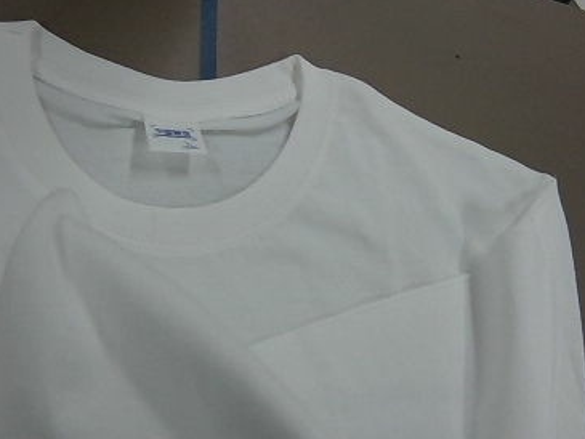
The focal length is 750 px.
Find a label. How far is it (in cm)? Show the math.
Location: (165, 136)
Edges: (147, 134), (203, 138)
Apparent size = √((203 − 147)² + (138 − 134)²) = 56 px
Actual size ≈ 3.0 cm
Depth = focal length × actual size / apparent size = 750 × 3.0 / 56 = 40.2 cm
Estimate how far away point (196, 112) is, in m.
0.403
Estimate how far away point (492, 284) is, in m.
0.455
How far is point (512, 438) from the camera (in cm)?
41.8
